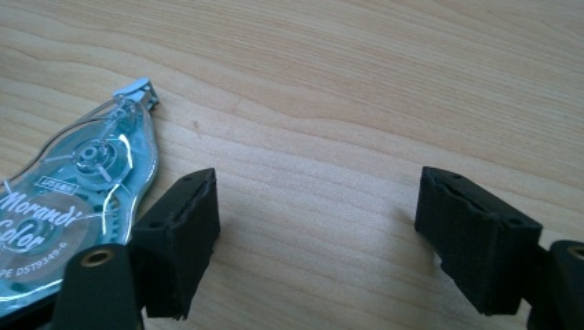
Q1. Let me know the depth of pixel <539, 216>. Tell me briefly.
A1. 10.9 cm from the camera.

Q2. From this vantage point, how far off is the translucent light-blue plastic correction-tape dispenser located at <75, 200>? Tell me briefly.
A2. Close to 9.5 cm.

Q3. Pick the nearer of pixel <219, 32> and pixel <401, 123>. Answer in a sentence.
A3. Pixel <401, 123> is nearer.

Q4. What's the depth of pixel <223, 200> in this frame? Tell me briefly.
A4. Estimated at 11.2 cm.

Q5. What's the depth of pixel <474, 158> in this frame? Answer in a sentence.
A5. That's 12.1 cm.

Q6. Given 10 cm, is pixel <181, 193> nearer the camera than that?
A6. Yes.

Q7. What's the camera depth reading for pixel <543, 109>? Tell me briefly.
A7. 13.3 cm from the camera.

